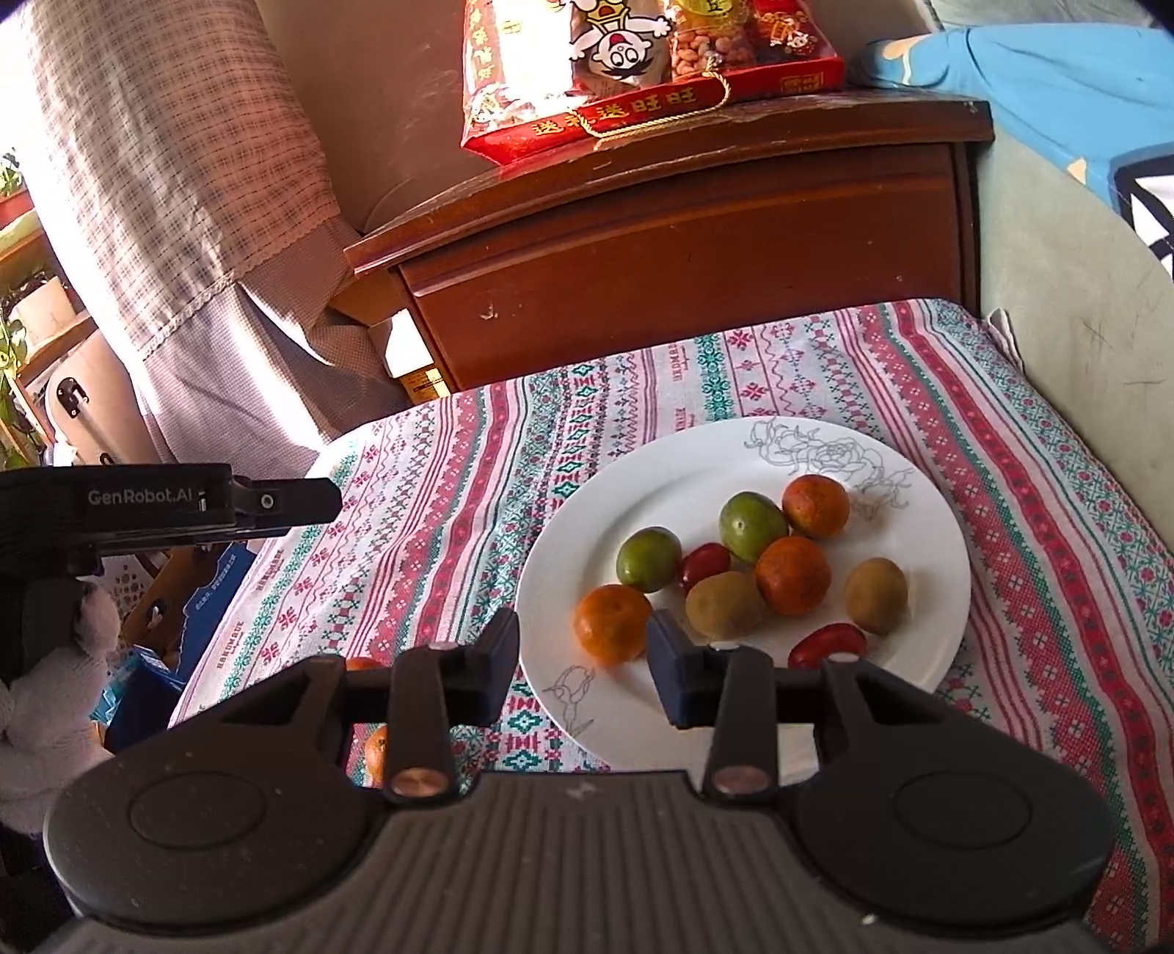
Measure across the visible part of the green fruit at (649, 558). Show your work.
Real span ≈ 2.7 cm
Edges: (621, 547), (678, 570)
Span in pixels = √((678 - 621)² + (570 - 547)²) = 61 px
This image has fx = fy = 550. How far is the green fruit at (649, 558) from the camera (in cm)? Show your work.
Distance = focal length · real span / span in pixels = 550 · 2.7 / 61 = 24.3 cm
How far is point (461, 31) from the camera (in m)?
0.562
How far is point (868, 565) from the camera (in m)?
0.189
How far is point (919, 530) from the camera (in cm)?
20.9
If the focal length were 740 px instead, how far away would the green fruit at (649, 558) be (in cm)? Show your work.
Distance = focal length · real span / span in pixels = 740 · 2.7 / 61 = 32.8 cm
